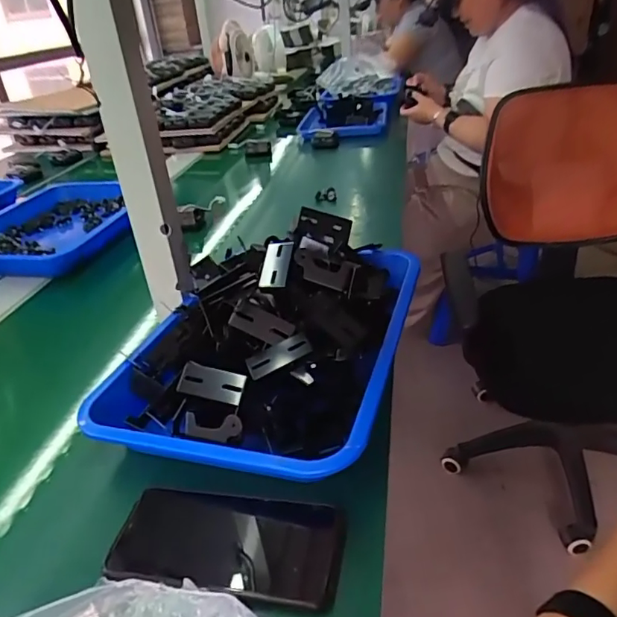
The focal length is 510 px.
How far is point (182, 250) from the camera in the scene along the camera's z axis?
57.9cm

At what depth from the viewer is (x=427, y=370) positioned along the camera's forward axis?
1.616 metres

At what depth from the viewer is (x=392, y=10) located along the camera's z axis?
2.217 metres

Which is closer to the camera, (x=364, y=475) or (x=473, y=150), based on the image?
(x=364, y=475)

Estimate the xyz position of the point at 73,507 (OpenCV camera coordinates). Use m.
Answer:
(-0.210, 0.178, 0.459)

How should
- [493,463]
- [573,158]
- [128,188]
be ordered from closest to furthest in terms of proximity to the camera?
[128,188] → [573,158] → [493,463]

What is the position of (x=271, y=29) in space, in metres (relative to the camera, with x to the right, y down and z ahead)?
(-0.181, -1.372, 2.527)

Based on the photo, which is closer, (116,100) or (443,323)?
(116,100)

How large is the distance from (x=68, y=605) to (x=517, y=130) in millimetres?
1213

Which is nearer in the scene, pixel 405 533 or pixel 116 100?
pixel 116 100

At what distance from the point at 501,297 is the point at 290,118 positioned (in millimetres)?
889

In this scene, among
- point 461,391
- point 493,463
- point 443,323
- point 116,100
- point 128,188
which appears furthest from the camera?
point 443,323

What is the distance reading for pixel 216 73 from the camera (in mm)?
2083

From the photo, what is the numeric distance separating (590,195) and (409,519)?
34.85 inches

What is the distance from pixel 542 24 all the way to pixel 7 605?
1496mm

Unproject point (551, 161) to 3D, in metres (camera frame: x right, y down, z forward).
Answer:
(0.556, -0.336, 1.175)

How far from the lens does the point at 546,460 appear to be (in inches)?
50.21

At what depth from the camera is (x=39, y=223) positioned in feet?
3.264

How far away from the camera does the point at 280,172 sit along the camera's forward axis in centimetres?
124.0

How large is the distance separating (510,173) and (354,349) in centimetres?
98.6

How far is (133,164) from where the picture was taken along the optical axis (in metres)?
0.534

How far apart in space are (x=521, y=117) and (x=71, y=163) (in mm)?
1159

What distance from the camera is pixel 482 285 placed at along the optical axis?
72.20 inches
